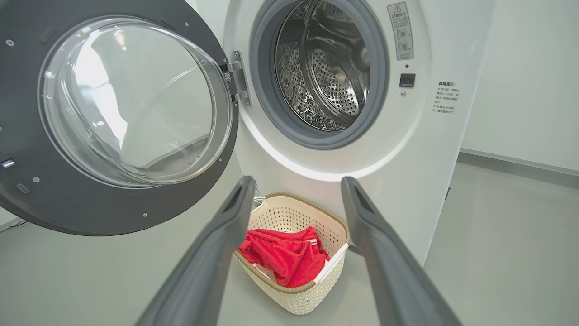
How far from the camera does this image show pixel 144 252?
0.752m

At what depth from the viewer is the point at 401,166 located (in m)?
0.428

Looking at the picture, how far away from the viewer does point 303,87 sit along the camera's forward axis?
52.6 cm

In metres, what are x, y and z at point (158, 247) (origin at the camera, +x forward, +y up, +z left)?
(0.763, -0.231, 0.451)

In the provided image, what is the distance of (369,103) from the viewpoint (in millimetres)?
420

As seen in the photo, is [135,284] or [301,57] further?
[135,284]

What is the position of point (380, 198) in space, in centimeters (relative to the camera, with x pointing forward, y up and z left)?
(49.4, -3.9, -20.6)

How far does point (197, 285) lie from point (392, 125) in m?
0.441

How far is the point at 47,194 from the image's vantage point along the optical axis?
0.946ft

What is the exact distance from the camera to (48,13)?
10.02 inches

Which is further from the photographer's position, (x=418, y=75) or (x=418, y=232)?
(x=418, y=232)

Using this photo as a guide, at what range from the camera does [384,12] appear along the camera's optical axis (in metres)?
0.339

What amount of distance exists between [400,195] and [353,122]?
183mm

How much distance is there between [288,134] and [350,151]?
0.169 metres

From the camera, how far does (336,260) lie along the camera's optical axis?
1.545 feet

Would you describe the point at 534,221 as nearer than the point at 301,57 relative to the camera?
No

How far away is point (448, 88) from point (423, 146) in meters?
0.100

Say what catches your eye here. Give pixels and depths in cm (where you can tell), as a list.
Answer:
- basket (298, 299): 46.7 cm
- steel drum (334, 72)
- white wall (519, 90): 68.4 cm
